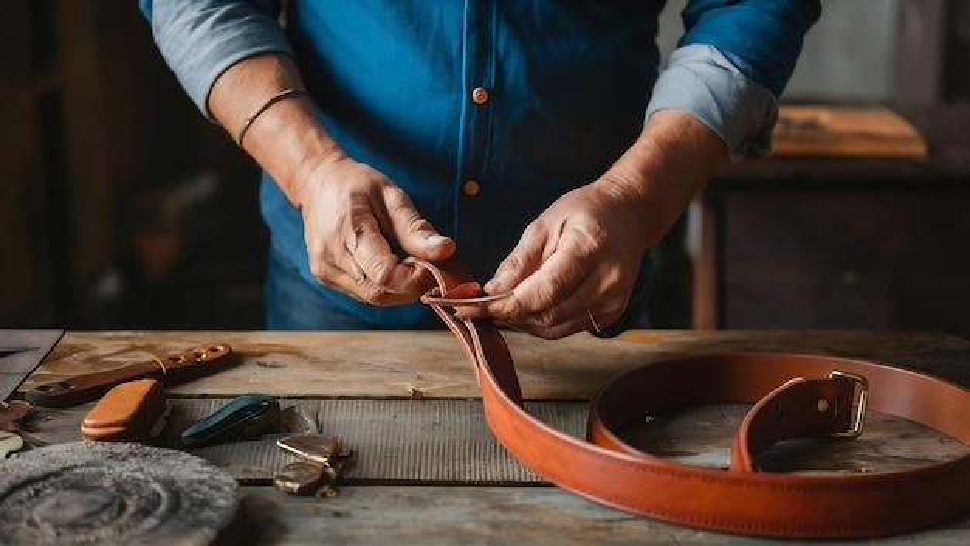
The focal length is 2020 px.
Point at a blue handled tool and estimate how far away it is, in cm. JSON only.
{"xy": [234, 421], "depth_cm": 158.2}
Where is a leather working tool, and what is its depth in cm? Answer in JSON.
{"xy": [134, 371], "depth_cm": 170.5}
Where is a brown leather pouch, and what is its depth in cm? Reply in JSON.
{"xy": [127, 413], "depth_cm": 156.0}
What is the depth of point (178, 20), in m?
1.863
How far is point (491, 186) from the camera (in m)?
1.928
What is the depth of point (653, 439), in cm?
163.2
